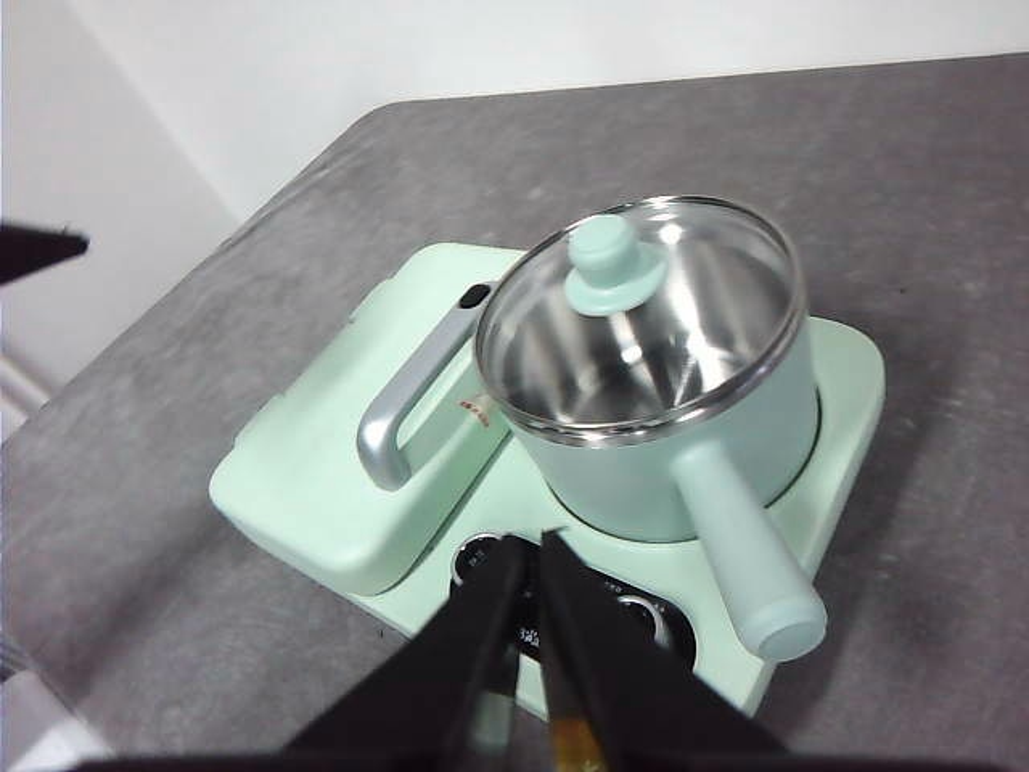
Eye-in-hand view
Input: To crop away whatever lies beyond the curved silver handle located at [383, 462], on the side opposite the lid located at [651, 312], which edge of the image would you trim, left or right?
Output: left
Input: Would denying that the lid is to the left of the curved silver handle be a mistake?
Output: no
